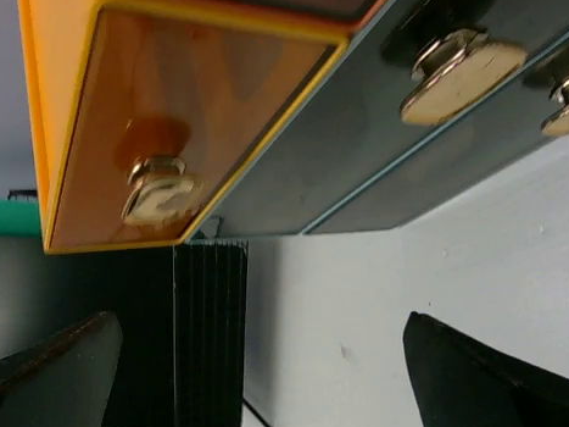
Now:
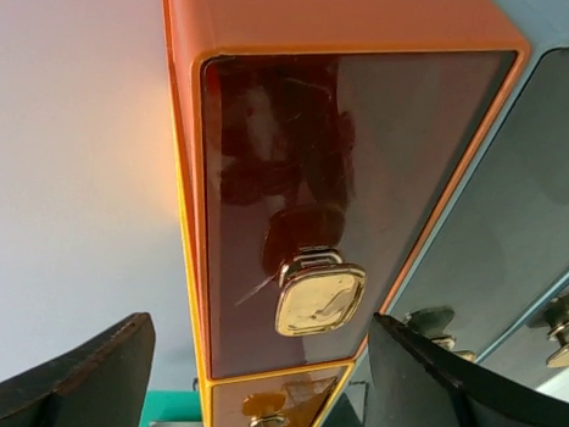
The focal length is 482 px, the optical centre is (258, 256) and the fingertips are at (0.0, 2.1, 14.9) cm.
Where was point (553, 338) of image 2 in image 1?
[557, 95]
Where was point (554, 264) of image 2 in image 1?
out of view
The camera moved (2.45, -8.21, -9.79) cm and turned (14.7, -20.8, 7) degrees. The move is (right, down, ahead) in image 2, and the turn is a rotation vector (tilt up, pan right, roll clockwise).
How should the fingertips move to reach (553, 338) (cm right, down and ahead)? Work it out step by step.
Same point in image 1: (557, 95)
Lens distortion: small
Without the rotation = (557, 95) rotated by (-14.7, 20.8, -7) degrees = (821, 135)
Disparity in x = 821 − 553 = 268 px
Pixels from centre = 821 − 258 = 563 px
Depth = (focal length × move right − pixels from centre × move ahead) / disparity = (482 × 2.45 − 563 × (-9.79)) / 268 = (1180.9 − (-5511.77)) / 268 = 6692.67 / 268 = 25.0 cm
Right of the camera ≈ 15.5 cm
Down from the camera ≈ 4.3 cm
From the fingertips = (right, down, depth) − fingertips = (15.5, 4.3, 25.0) − (0.0, 2.1, 14.9) = (15.5, 2.2, 10.1) cm
If I closed now, would that point be between the fingertips? no
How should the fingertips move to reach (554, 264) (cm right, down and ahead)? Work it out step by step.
Same point in image 1: out of view, so can't triangulate
Depth ≈ 18.7 cm
Right of the camera = (x − centre x) × depth / focal length = (554 − 258) × 18.7 / 482 = 11.5 cm
Down from the camera = (y − centre y) × depth / focal length = (264 − 256) × 18.7 / 482 = 0.3 cm
From the fingertips = (right, down, depth) − fingertips = (11.5, 0.3, 18.7) − (0.0, 2.1, 14.9) = (11.5, -1.8, 3.8) cm
If I closed now, would that point be between the fingertips? no
